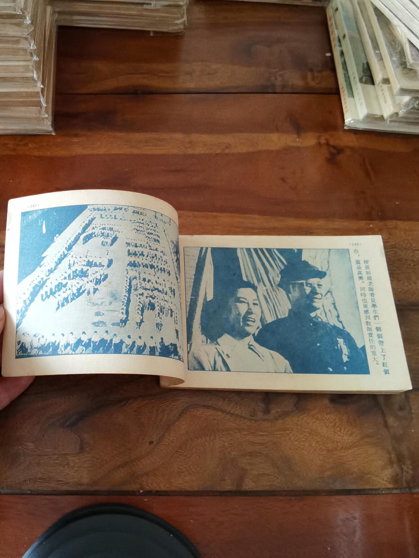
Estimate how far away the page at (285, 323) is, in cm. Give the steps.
Endpoints: (160, 378), (410, 378)
Real span ≈ 14.1 cm
Span in pixels = 410 − 160 = 250 px
Focal length ≈ 440 px
Depth = focal length × real span ÷ span in pixels = 440 × 14.1 ÷ 250 = 24.8 cm
